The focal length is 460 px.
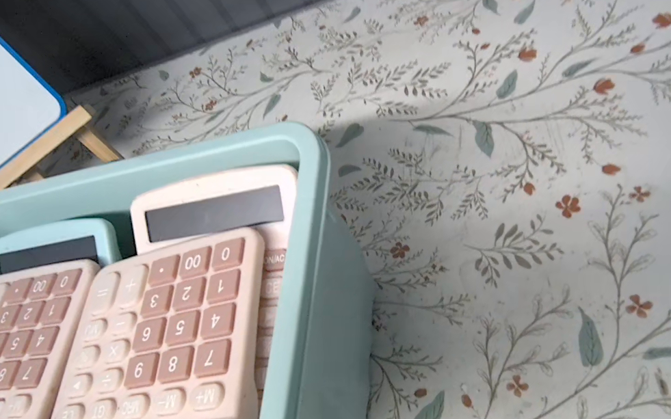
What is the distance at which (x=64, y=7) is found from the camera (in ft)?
2.141

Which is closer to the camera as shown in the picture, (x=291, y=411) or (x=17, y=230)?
(x=291, y=411)

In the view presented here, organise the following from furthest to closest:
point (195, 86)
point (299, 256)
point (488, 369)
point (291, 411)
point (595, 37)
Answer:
point (195, 86), point (595, 37), point (488, 369), point (299, 256), point (291, 411)

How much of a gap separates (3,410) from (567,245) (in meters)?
0.362

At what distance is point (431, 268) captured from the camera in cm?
35.1

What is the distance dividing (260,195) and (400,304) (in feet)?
0.474

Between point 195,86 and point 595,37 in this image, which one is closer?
point 595,37

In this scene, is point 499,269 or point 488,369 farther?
point 499,269

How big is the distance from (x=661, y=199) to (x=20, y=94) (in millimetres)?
566

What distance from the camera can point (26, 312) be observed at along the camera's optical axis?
1.017ft

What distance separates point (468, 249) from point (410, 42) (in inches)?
9.67

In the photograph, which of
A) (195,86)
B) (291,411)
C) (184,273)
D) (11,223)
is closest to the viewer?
(291,411)

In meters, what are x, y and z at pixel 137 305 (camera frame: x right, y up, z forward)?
(-0.110, -0.052, 0.274)

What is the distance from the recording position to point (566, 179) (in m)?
0.339

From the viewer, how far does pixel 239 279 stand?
24.6 cm

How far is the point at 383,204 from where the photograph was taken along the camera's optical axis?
40.3 centimetres

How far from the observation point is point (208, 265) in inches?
10.23

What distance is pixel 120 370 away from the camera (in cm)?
25.6

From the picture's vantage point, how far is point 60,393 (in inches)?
10.57

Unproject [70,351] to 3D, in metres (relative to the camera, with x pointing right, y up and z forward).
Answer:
(-0.153, -0.078, 0.287)

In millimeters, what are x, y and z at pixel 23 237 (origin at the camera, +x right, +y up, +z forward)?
(-213, -19, 347)

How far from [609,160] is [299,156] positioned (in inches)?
9.40

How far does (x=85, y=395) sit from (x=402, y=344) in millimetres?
195
